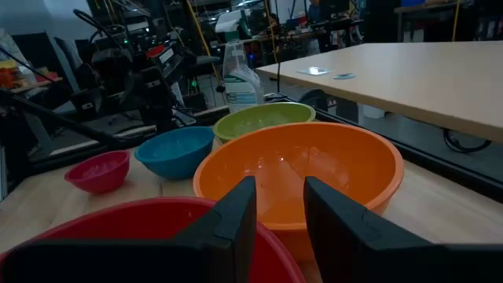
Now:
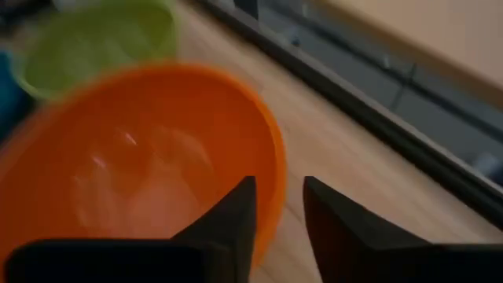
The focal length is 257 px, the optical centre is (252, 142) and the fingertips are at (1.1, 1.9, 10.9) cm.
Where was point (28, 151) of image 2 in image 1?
[221, 152]
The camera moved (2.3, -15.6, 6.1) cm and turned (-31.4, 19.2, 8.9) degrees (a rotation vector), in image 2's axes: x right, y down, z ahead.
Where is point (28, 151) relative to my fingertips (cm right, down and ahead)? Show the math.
Same point in image 1: (221, 152)
Lens distortion: small
Corrected for the turn = (221, 152) rotated by (31.4, -19.2, -8.9) degrees = (101, 4)
Disparity in y = 4 - 151 = -147 px
Pixels from centre = 4 - 142 = -138 px
Depth = (focal length * move down - pixels from centre * move ahead) / disparity = (257 * (-15.6) - (-138) * 6.1) / (-147) = (-4009.2 - (-841.8)) / (-147) = -3167.4 / (-147) = 21.5 cm
Right of the camera ≈ -19.0 cm
Down from the camera ≈ 0.7 cm
From the fingertips = (right, down, depth) - fingertips = (-19.0, 0.7, 21.5) - (1.1, 1.9, 10.9) = (-20.1, -1.2, 10.6) cm
Between the fingers? no
